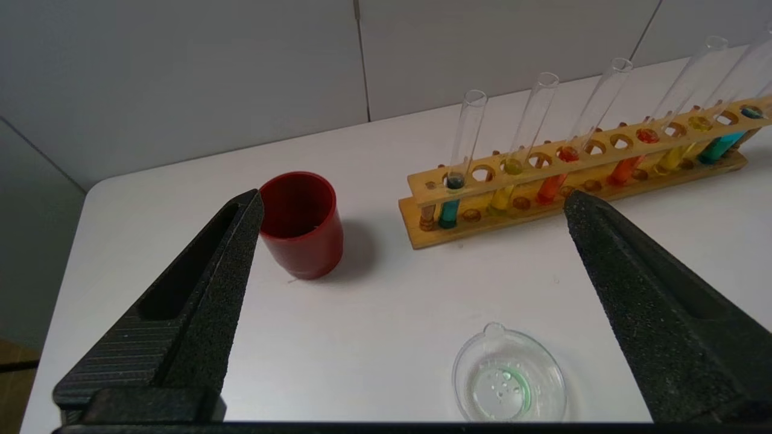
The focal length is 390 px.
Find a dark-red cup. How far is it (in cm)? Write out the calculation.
Pixel: (298, 223)
Endpoints: (301, 172), (301, 278)
Apparent size = 278 - 172 = 106 px
True size: about 11.0 cm
Depth = focal length * true size / apparent size = 390 * 11.0 / 106 = 40.5 cm
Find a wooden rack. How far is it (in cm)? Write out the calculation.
Pixel: (473, 208)
Endpoints: (402, 214), (762, 127)
Apparent size = sqrt((762 - 402)^2 + (214 - 127)^2) = 370 px
True size: about 39.1 cm
Depth = focal length * true size / apparent size = 390 * 39.1 / 370 = 41.2 cm
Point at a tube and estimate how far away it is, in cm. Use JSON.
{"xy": [543, 91], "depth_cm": 29.8}
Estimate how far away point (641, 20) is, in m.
0.54
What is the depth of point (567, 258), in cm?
41.9
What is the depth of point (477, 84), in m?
0.56
